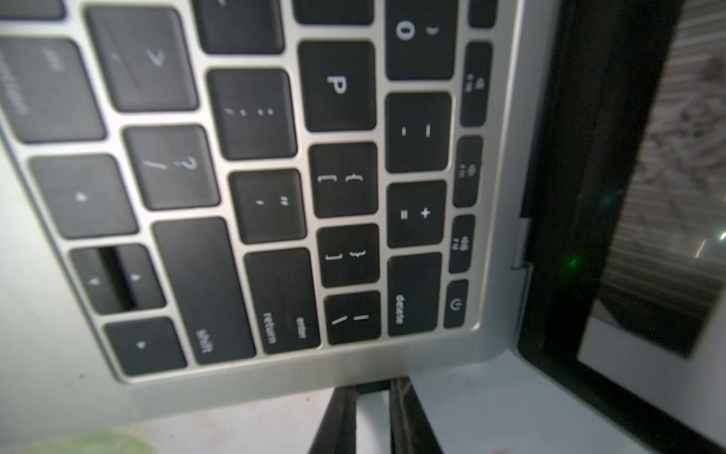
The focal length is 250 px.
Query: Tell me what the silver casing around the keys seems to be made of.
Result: It seems to be made of metal, probably aluminium.
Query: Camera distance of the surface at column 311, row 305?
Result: 0.071 meters
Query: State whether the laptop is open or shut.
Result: The laptop is open.
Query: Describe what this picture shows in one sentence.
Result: A close, sideways view of a silver laptop with black keys and part of its screen, with dark gripper fingers at the bottom edge near a pale surface.
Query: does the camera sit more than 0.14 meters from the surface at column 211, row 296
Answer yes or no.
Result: no
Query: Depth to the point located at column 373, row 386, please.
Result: 0.085 meters
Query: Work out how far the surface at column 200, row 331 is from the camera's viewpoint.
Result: 0.068 meters
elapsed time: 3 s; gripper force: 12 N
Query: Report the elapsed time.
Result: 3 s
